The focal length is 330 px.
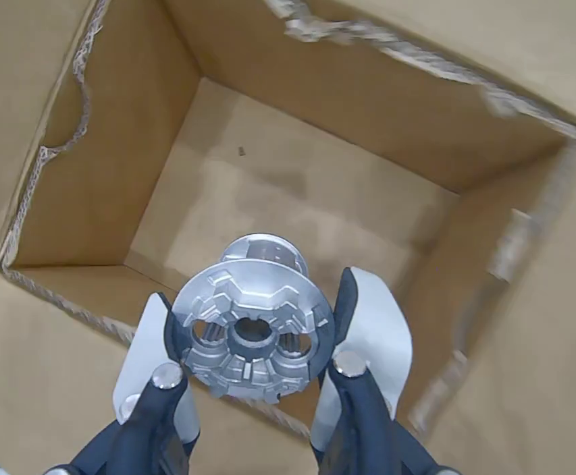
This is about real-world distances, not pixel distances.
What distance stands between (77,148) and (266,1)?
16.5 centimetres

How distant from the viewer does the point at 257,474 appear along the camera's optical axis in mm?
185

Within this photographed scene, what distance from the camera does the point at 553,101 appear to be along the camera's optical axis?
0.183 metres

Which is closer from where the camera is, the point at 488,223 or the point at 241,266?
the point at 241,266

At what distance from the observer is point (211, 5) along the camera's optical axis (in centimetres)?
23.4

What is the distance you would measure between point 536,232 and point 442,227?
0.523ft

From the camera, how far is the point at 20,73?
0.201m

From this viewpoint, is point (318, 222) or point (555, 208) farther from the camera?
point (318, 222)

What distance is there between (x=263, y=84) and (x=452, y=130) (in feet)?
0.557

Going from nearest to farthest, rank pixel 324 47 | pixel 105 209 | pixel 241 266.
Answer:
pixel 241 266
pixel 324 47
pixel 105 209

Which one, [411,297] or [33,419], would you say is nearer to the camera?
[33,419]

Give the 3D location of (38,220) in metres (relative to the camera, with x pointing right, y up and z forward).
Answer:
(-0.181, 0.012, 0.225)

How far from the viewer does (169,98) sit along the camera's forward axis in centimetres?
32.1

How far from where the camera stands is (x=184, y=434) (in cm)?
7.9

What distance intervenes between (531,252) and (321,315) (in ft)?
0.461

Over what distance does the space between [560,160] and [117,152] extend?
0.313 meters

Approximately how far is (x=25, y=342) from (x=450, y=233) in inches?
13.63

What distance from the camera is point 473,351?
0.177 metres

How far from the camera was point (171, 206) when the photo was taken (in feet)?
1.168

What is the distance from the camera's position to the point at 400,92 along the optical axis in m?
0.232

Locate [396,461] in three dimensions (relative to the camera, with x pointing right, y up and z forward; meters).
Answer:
(0.023, -0.047, 0.065)

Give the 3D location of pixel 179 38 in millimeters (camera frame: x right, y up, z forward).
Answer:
(-98, 176, 300)

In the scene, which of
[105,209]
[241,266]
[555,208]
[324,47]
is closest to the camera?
[241,266]
